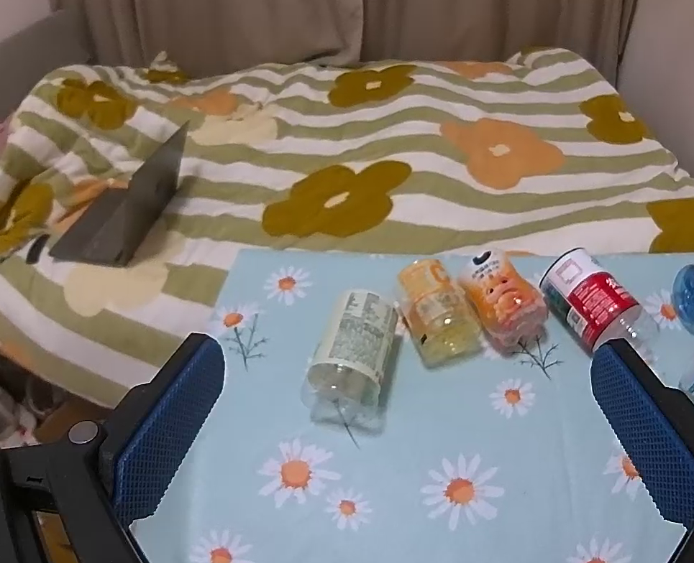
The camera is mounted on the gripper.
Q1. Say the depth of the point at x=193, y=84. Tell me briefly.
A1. The distance from the camera to the point at x=193, y=84 is 1.406m.

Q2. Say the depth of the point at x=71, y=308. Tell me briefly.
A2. The distance from the camera to the point at x=71, y=308 is 0.756m.

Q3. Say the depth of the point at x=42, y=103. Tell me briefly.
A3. The distance from the camera to the point at x=42, y=103 is 0.927m.

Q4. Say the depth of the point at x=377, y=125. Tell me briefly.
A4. The distance from the camera to the point at x=377, y=125 is 1.030m.

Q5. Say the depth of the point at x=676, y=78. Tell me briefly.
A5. The distance from the camera to the point at x=676, y=78 is 0.929m.

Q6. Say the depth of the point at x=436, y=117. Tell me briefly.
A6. The distance from the camera to the point at x=436, y=117 is 0.996m.

